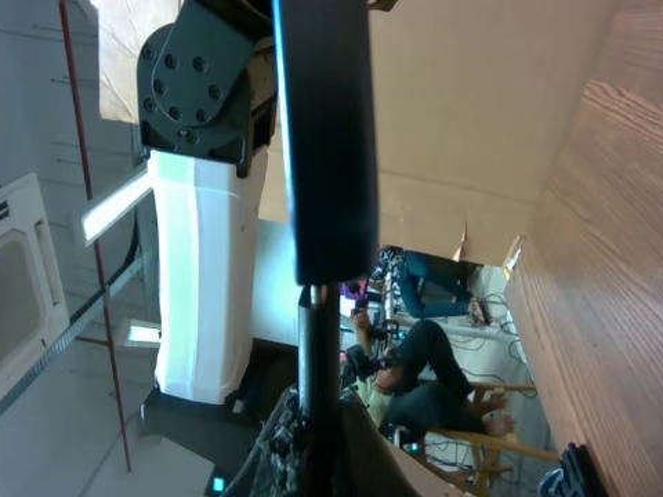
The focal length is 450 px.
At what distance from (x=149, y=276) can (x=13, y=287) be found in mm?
1834

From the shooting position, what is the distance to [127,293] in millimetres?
4172

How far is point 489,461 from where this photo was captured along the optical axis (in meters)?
2.299

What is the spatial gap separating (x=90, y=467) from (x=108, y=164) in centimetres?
291.8

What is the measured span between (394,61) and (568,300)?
1.494 feet

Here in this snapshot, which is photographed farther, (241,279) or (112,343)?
(112,343)

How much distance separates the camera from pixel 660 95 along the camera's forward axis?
50.8 cm

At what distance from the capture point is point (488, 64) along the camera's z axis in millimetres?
710

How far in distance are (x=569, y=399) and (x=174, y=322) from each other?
52.3 cm

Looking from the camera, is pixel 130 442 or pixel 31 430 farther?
pixel 130 442

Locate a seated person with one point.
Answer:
[427, 344]

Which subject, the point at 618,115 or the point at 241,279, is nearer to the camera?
the point at 241,279

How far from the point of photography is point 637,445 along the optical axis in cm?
44.1

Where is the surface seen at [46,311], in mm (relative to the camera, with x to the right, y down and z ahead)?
(-1647, 363, 2576)

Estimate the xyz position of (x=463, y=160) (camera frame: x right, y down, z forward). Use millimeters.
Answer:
(234, -155, 791)

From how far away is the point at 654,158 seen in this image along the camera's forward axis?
497mm

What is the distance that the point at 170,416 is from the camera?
0.311 m

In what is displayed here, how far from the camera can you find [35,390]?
347.0 centimetres
